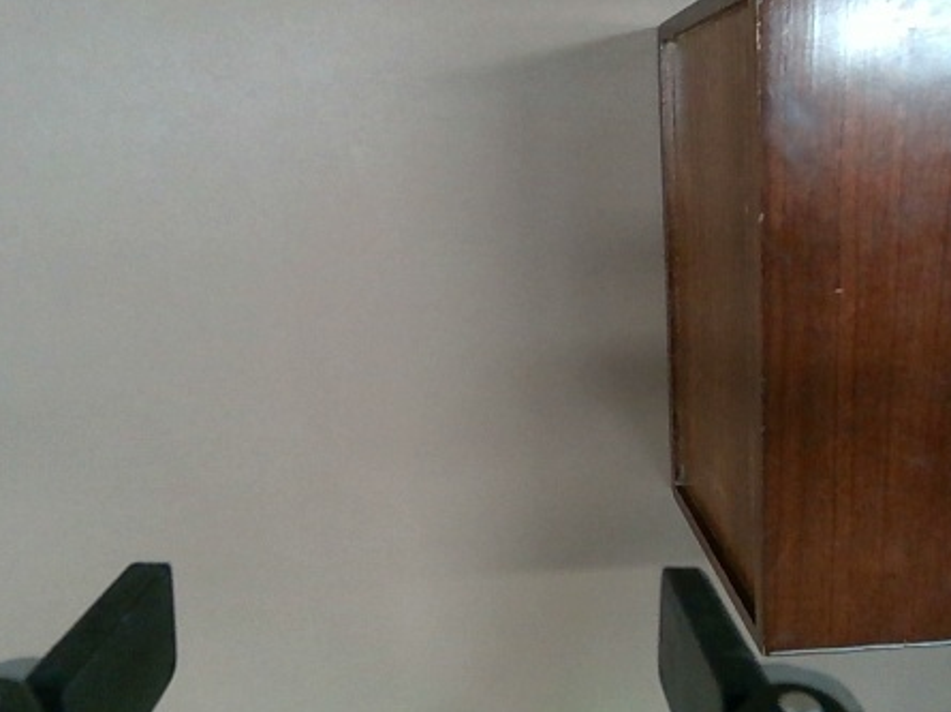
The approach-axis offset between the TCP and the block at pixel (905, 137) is 23 centimetres.
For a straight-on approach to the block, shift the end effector 21 centimetres right and 12 centimetres up.
